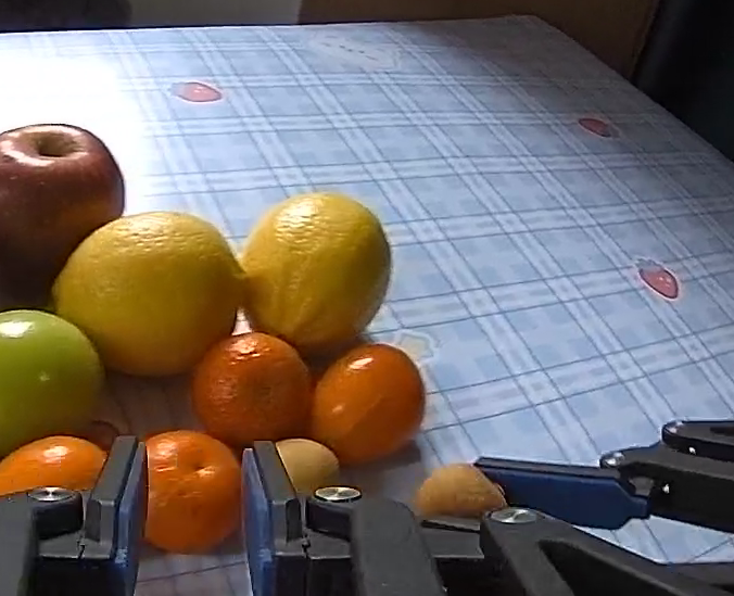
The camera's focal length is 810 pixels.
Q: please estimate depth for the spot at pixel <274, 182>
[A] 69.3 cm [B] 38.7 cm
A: B
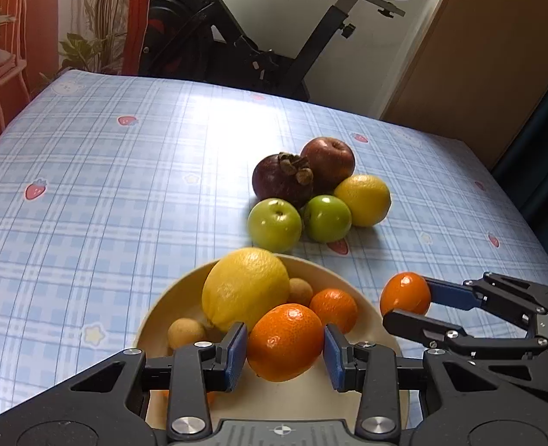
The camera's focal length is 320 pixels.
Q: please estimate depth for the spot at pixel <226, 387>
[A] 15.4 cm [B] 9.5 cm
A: B
